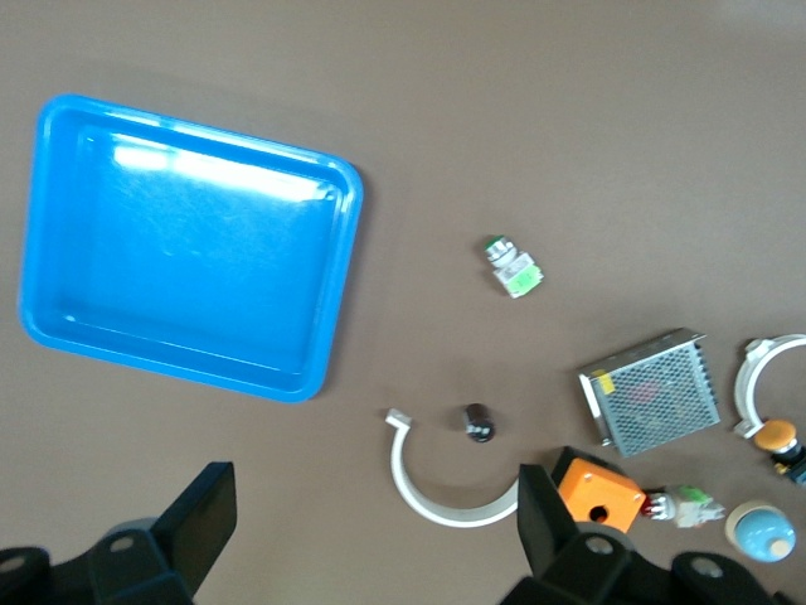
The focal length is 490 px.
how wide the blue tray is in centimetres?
33.3

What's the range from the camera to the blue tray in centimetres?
52.7

